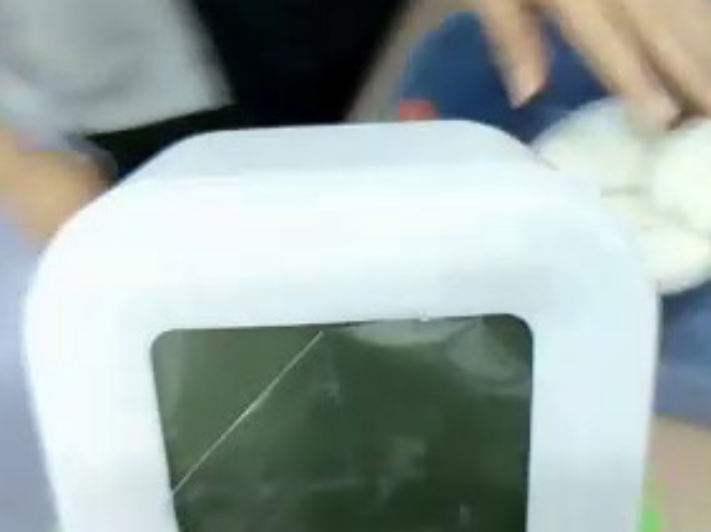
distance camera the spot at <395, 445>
9.7 cm
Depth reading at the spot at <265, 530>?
9.9 cm
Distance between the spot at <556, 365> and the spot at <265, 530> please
3.7 cm
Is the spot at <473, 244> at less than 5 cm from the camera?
no
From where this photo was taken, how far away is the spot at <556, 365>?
9.5 cm
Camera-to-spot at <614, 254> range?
9.1 cm
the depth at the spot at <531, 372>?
9.5 cm
